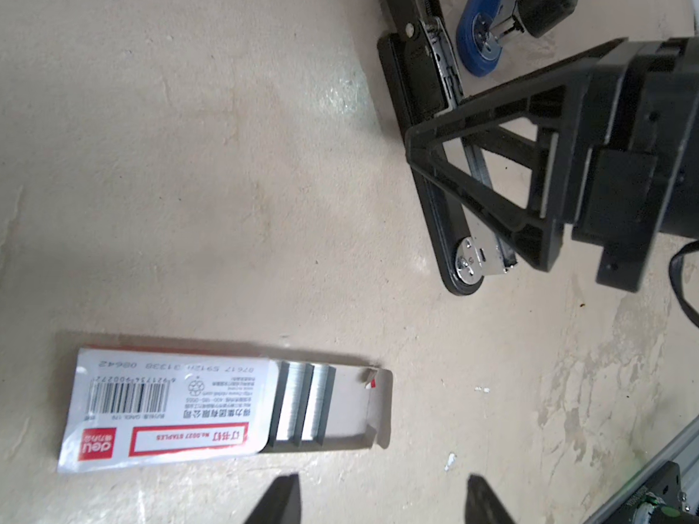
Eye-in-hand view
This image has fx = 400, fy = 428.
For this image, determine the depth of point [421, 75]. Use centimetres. 21.9 cm
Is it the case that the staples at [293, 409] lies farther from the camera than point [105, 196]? yes
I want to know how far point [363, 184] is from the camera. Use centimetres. 21.9 cm
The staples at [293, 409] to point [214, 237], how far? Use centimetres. 8.2 cm
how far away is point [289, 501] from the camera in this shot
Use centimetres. 8.5 cm
